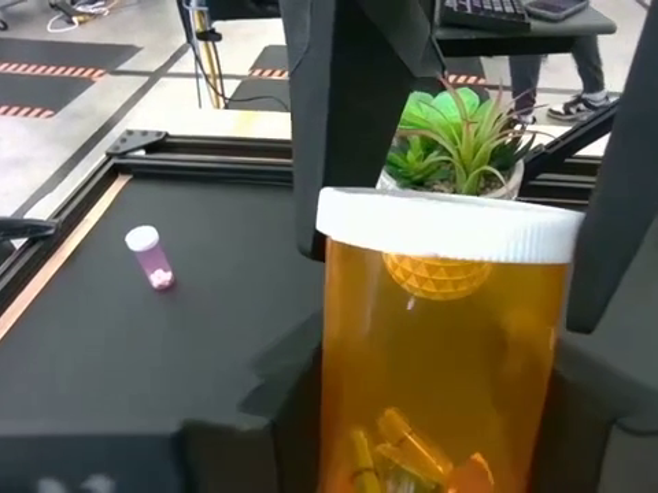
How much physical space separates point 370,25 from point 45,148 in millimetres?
2516

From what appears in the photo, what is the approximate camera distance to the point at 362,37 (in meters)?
0.091

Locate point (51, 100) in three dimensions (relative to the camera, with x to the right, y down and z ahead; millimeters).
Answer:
(-1483, -785, 2526)

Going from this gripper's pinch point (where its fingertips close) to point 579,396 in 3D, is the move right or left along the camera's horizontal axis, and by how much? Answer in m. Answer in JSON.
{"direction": "right", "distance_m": 0.017}

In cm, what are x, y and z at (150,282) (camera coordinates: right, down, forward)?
(-17.4, 3.6, 45.3)

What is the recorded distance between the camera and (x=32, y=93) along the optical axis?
8.461 feet

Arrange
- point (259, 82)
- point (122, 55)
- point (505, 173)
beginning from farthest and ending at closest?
point (122, 55), point (259, 82), point (505, 173)

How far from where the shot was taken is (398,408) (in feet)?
0.207

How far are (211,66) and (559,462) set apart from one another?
103.3 cm

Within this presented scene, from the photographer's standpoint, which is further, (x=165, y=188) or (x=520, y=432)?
(x=165, y=188)

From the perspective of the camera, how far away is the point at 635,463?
0.052 m

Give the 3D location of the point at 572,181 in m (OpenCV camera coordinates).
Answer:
(0.290, -0.078, 0.503)

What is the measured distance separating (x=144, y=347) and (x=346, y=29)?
37.7 cm

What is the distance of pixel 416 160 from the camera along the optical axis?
345 millimetres

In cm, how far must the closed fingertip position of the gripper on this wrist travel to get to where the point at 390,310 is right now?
5.0

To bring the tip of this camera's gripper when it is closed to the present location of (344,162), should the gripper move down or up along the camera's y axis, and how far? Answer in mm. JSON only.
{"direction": "up", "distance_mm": 37}

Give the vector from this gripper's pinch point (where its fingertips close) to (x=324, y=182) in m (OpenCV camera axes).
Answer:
(-0.021, -0.032, -0.022)

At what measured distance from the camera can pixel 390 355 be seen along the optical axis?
6.2 cm

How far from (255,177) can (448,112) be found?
0.923 ft

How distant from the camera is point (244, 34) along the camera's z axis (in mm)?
3145

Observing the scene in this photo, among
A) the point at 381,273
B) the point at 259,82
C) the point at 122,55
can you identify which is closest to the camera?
the point at 381,273

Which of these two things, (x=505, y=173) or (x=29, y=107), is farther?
(x=29, y=107)

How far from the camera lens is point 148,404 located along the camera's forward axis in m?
0.362

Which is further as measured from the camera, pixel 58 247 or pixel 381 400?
pixel 58 247

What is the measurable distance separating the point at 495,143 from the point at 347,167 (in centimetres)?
26.0

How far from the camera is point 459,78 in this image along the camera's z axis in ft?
7.574
